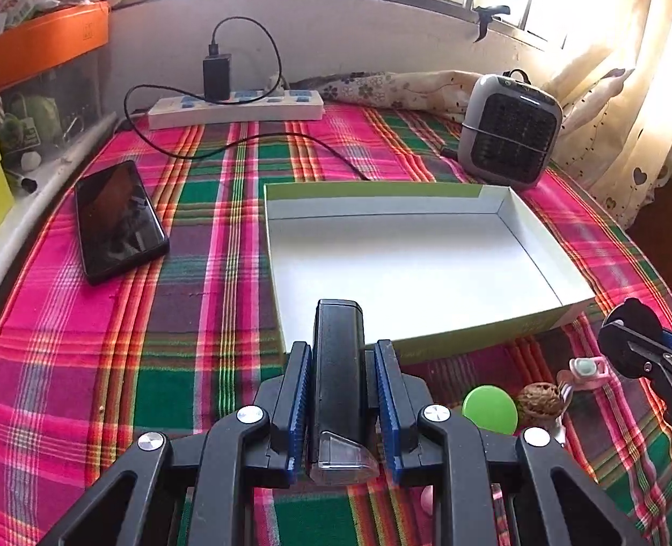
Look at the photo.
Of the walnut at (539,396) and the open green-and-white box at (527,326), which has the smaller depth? The walnut
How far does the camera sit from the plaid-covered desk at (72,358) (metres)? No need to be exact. Around 0.16 m
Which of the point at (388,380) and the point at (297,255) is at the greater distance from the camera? The point at (297,255)
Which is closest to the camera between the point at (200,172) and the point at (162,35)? The point at (200,172)
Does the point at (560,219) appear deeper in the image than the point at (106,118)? No
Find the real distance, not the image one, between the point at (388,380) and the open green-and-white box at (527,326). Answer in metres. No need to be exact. Around 0.16 m
